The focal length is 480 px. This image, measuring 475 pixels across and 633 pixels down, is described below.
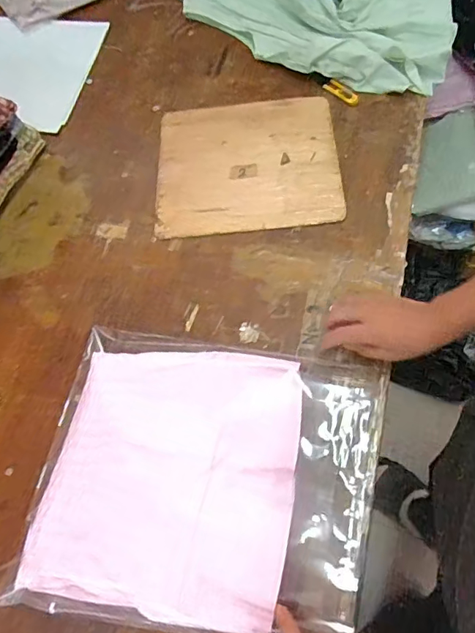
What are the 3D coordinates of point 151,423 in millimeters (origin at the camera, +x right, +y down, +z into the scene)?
(-94, 117, 607)

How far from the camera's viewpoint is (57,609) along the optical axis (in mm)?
576

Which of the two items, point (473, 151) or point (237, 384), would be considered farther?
point (473, 151)

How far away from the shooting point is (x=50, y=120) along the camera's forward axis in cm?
93.7

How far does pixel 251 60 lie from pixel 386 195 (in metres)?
0.357

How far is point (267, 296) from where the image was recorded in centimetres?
67.0

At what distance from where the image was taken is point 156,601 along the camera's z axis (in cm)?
55.1

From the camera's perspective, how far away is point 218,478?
1.897ft

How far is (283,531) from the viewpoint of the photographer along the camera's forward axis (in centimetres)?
54.9

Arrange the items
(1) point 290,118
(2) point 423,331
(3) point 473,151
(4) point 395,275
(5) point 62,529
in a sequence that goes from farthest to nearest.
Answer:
(3) point 473,151 → (1) point 290,118 → (4) point 395,275 → (5) point 62,529 → (2) point 423,331

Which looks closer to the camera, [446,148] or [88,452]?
[88,452]

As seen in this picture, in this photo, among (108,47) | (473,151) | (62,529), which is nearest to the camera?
(62,529)

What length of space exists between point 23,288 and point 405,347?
1.739 feet

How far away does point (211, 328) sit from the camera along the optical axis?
0.662 metres

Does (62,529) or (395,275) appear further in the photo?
(395,275)

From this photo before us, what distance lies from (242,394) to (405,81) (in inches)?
22.20

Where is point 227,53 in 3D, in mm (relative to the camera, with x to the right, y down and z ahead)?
(-22, -479, 811)

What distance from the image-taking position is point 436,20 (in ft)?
2.352

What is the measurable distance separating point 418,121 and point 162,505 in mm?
665

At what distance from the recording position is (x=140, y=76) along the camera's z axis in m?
0.854

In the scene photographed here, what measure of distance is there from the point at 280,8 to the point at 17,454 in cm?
80.8

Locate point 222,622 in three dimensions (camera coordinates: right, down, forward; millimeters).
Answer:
(-9, 290, 535)

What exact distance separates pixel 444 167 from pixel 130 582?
0.997 meters
